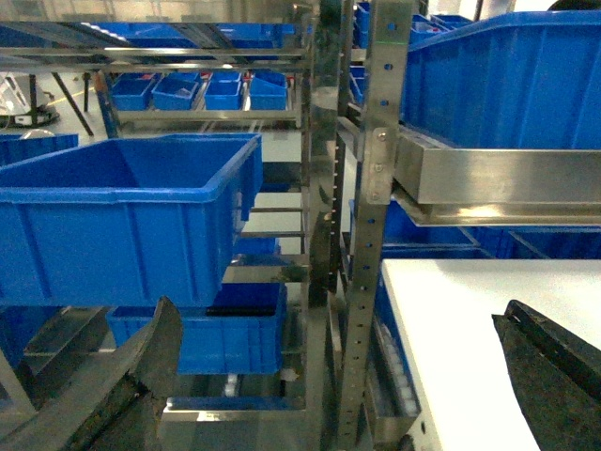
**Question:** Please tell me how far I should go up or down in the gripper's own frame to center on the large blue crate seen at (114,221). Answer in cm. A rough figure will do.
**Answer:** The gripper's vertical error to the large blue crate seen at (114,221), expressed in its own frame, is 15 cm down.

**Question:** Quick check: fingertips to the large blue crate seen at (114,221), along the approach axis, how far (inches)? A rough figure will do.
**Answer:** The large blue crate seen at (114,221) is 13 in ahead.

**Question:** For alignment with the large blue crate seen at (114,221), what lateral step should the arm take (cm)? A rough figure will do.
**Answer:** 25 cm left.

